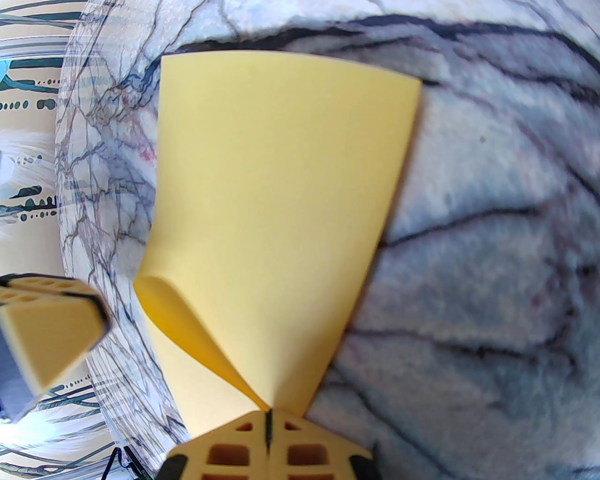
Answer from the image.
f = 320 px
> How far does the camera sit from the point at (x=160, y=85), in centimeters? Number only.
11.1
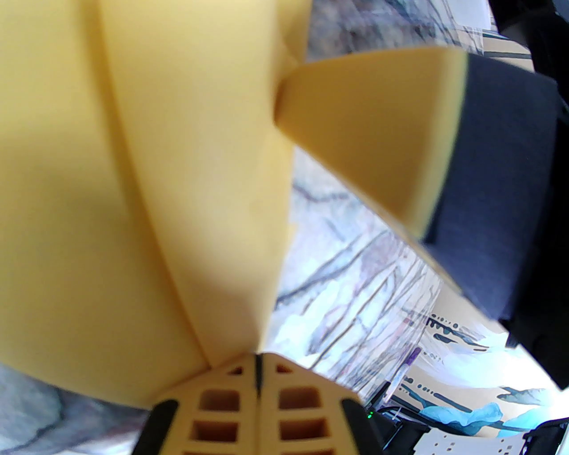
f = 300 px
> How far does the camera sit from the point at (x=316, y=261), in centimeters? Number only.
10.1
